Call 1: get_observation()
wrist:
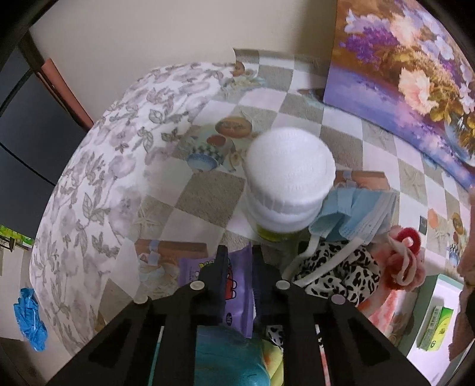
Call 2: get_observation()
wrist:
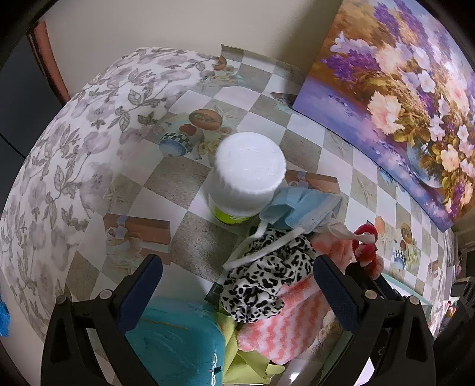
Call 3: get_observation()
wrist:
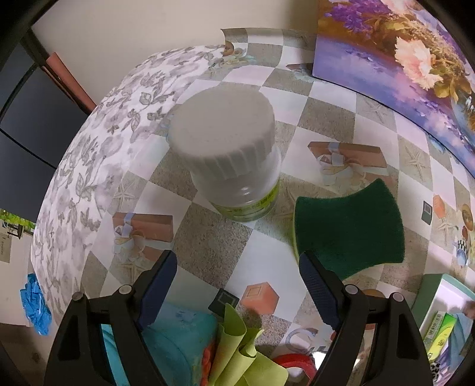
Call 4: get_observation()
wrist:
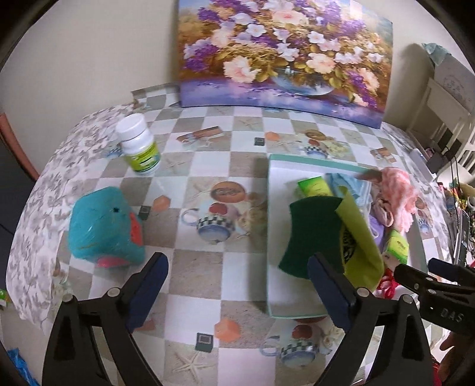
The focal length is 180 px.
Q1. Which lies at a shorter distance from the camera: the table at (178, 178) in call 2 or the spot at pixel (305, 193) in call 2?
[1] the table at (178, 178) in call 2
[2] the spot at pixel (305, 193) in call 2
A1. [2] the spot at pixel (305, 193) in call 2

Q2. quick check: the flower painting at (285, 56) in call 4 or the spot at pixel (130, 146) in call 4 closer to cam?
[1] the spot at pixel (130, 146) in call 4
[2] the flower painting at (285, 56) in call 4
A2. [1] the spot at pixel (130, 146) in call 4

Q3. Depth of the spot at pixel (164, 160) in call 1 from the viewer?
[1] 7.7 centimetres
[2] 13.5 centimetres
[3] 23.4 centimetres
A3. [3] 23.4 centimetres

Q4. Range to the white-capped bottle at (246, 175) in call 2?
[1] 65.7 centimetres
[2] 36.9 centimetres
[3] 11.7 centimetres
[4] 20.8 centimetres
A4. [3] 11.7 centimetres

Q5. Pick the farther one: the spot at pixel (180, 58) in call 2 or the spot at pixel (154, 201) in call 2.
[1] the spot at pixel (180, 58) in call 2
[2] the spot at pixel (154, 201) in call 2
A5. [1] the spot at pixel (180, 58) in call 2

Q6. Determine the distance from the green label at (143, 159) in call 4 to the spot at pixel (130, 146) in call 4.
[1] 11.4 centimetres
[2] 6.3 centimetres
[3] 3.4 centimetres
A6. [3] 3.4 centimetres

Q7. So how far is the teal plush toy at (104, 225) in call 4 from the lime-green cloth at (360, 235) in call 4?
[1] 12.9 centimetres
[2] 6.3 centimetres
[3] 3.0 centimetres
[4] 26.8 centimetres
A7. [4] 26.8 centimetres

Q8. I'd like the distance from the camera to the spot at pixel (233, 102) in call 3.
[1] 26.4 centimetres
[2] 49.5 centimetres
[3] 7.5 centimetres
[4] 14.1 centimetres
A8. [3] 7.5 centimetres

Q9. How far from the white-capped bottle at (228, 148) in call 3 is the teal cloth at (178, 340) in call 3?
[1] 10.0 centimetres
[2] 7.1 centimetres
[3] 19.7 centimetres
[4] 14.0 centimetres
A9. [1] 10.0 centimetres

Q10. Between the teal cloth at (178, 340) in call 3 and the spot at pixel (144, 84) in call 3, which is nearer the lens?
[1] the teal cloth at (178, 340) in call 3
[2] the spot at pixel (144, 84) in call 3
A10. [1] the teal cloth at (178, 340) in call 3

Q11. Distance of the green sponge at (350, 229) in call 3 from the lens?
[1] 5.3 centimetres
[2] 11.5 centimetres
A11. [2] 11.5 centimetres

